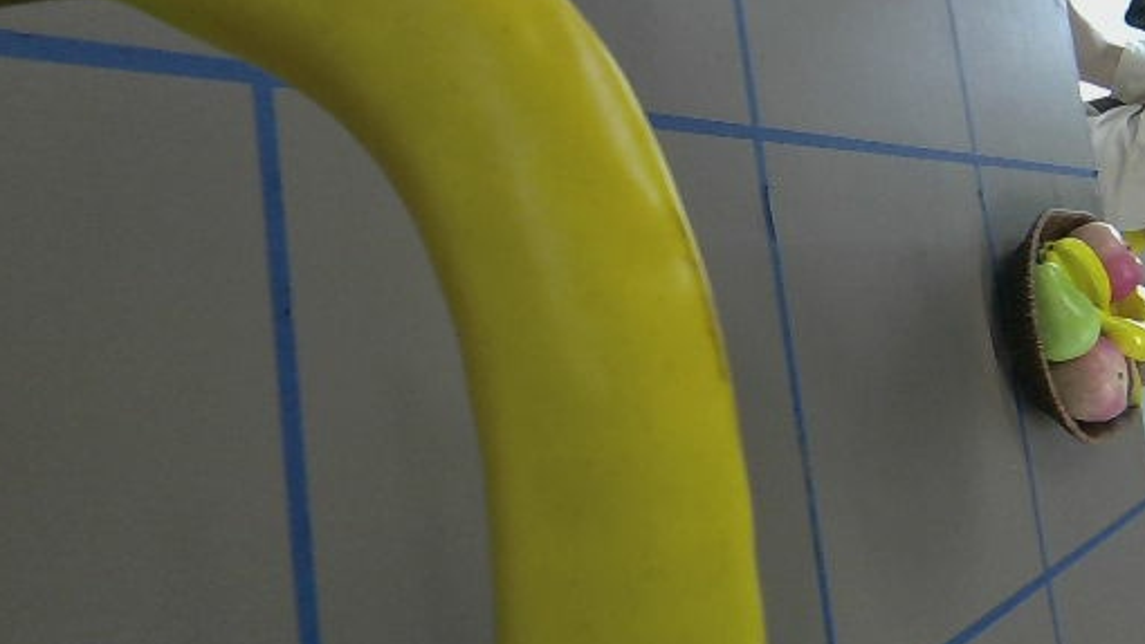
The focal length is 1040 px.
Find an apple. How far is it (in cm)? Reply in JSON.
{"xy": [1092, 384], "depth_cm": 98.0}
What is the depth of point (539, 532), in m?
0.13
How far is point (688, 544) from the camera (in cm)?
13.0
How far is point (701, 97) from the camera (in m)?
0.69
